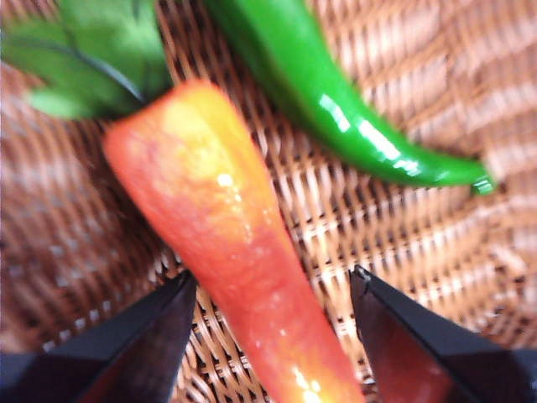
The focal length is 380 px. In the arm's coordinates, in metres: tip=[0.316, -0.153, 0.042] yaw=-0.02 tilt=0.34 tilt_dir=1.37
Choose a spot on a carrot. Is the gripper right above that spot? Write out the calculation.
Carrot: pixel (227, 243)
Spot straight below the gripper: (271, 266)
Gap right in the image ≈ -0.015 m
Gap up in the image ≈ 0.015 m
Image right, in the arm's axes = (cos(yaw), sin(yaw)) = (cos(-0.02), sin(-0.02)) = (1.000, -0.020)
Image up, in the arm's axes = (-sin(yaw), cos(yaw)) = (0.020, 1.000)
Move = gap right × image right + gap up × image up = -0.015 × (1.000, -0.020) + 0.015 × (0.020, 1.000) = (-0.015, 0.015) m
Target = tip + move = (0.316, -0.153) + (-0.015, 0.015) = (0.301, -0.138) m
Length of the move = √((-0.015)² + 0.015²) = 0.021 m
Lined up (within 0.02 m)? 0.021 ≥ 0.02, so no
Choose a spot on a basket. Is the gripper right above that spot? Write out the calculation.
Basket: pixel (403, 227)
Spot straight below the gripper: (271, 266)
Gap right in the image ≈ 0.055 m
Gap up in the image ≈ 0.015 m
Image right, in the arm's axes = (cos(yaw), sin(yaw)) = (cos(-0.02), sin(-0.02)) = (1.000, -0.020)
Image up, in the arm's axes = (-sin(yaw), cos(yaw)) = (0.020, 1.000)
Move = gap right × image right + gap up × image up = 0.055 × (1.000, -0.020) + 0.015 × (0.020, 1.000) = (0.055, 0.014) m
Target = tip + move = (0.316, -0.153) + (0.055, 0.014) = (0.371, -0.139) m
Length of the move = √(0.055² + 0.014²) = 0.057 m
Lined up (within 0.02 m)? 0.057 ≥ 0.02, so no
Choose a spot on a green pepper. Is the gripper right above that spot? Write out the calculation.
Green pepper: pixel (336, 110)
Spot straight below the gripper: (271, 266)
Gap right in the image ≈ 0.020 m
Gap up in the image ≈ 0.057 m
Image right, in the arm's axes = (cos(yaw), sin(yaw)) = (cos(-0.02), sin(-0.02)) = (1.000, -0.020)
Image up, in the arm's axes = (-sin(yaw), cos(yaw)) = (0.020, 1.000)
Move = gap right × image right + gap up × image up = 0.020 × (1.000, -0.020) + 0.057 × (0.020, 1.000) = (0.021, 0.057) m
Target = tip + move = (0.316, -0.153) + (0.021, 0.057) = (0.337, -0.096) m
Length of the move = √(0.021² + 0.057²) = 0.061 m
Lined up (within 0.02 m)? 0.061 ≥ 0.02, so no
